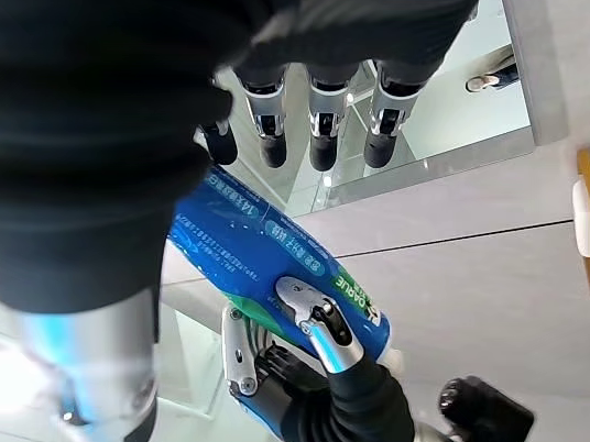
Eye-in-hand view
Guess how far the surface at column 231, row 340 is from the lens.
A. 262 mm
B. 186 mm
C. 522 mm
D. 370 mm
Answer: A. 262 mm
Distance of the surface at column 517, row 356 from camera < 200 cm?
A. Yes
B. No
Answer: A. Yes
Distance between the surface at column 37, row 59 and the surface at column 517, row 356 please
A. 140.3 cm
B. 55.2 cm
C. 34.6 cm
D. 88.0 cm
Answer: A. 140.3 cm
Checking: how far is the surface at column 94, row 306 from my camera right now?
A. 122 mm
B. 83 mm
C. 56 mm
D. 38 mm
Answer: B. 83 mm
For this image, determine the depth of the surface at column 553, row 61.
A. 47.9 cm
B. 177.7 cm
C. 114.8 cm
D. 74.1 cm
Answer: A. 47.9 cm
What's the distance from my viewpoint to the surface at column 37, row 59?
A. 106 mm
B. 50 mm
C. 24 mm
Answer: B. 50 mm
